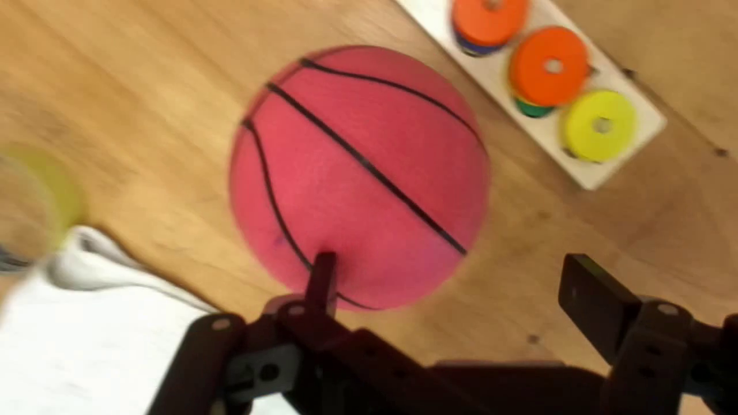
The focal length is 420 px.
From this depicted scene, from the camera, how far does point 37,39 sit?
0.852ft

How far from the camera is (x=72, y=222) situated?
0.275 m

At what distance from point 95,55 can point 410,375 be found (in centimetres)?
27.9

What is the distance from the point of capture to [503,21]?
0.202m

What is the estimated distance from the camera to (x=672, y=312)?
0.379 feet

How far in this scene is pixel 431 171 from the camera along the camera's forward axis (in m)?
0.156

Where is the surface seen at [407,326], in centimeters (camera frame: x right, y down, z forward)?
(2.4, 7.8, 28.2)

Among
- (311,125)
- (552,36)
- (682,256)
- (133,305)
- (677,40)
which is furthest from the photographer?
(133,305)

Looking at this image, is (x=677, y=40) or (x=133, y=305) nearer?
(x=677, y=40)

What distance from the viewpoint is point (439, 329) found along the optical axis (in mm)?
280

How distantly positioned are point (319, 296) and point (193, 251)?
188 mm

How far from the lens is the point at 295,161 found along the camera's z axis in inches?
6.02

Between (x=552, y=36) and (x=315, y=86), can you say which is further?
(x=552, y=36)

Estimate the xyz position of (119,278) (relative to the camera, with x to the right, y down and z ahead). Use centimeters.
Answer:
(-16.6, 4.5, 28.0)

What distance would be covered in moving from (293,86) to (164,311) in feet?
0.672

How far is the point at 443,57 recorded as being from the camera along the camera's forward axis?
0.789ft

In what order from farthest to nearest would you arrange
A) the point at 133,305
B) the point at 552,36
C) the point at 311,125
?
1. the point at 133,305
2. the point at 552,36
3. the point at 311,125

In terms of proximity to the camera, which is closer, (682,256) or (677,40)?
(677,40)

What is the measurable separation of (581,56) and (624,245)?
0.120 metres

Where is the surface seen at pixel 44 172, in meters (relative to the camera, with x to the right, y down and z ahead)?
(-0.205, -0.024, 0.265)

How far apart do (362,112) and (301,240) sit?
0.053m

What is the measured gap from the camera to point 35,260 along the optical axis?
291mm

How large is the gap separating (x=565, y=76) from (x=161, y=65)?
0.228 m
